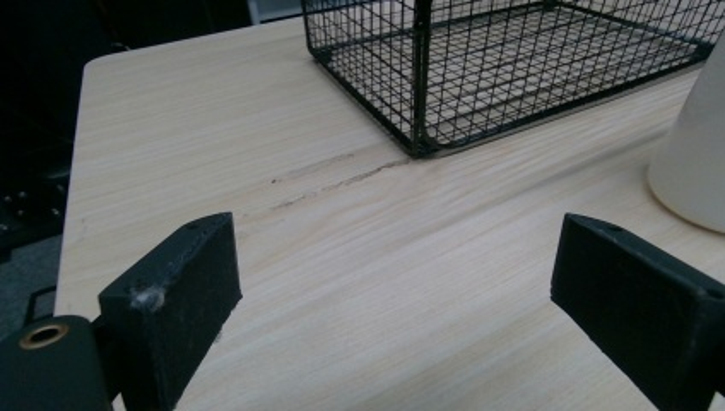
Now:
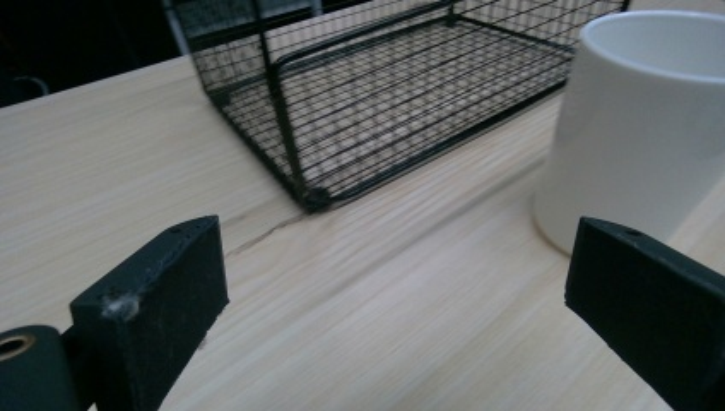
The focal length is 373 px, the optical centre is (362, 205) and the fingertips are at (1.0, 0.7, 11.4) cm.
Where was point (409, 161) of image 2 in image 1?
[514, 123]
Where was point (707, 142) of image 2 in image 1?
out of view
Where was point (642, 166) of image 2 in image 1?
out of view
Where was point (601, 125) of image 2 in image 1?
out of view
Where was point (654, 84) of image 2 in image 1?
out of view
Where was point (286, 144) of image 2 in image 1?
[416, 87]
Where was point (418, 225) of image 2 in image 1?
[524, 178]
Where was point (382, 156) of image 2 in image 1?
[486, 116]
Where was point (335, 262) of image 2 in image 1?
[444, 201]
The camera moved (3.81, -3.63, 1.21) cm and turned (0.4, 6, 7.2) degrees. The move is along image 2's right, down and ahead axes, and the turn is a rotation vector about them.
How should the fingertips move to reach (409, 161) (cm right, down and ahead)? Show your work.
Match in image 1: (514, 123)
Lens distortion: small
With the camera's turn undone = (514, 123) rotated by (-0.4, -6, -7.2) degrees = (459, 113)
Parallax in x = 459 − 409 = 50 px
Pixels from centre = 459 − 362 = 97 px
Depth = (focal length × move right − pixels from centre × move ahead) / parallax = (373 × 3.81 − 97 × 1.21) / 50 = (1421.13 − 117.37) / 50 = 1303.76 / 50 = 26.1 cm
Right of the camera = (x − centre x) × depth / focal length = (409 − 362) × 26.1 / 373 = 3.3 cm
Down from the camera = (y − centre y) × depth / focal length = (161 − 205) × 26.1 / 373 = -3.1 cm
From the fingertips = (right, down, depth) − fingertips = (3.3, -3.1, 26.1) − (1.0, 0.7, 11.4) = (2.3, -3.8, 14.7) cm
Between the fingers? no
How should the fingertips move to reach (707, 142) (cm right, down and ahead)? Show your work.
Match in image 1: out of view, so can't triangulate
Depth by eye ≈ 13.0 cm
Right of the camera = (x − centre x) × depth / focal length = (707 − 362) × 13.0 / 373 = 12.0 cm
Down from the camera = (y − centre y) × depth / focal length = (142 − 205) × 13.0 / 373 = -2.2 cm
From the fingertips = (right, down, depth) − fingertips = (12.0, -2.2, 13.0) − (1.0, 0.7, 11.4) = (11.0, -2.9, 1.6) cm
Between the fingers? no
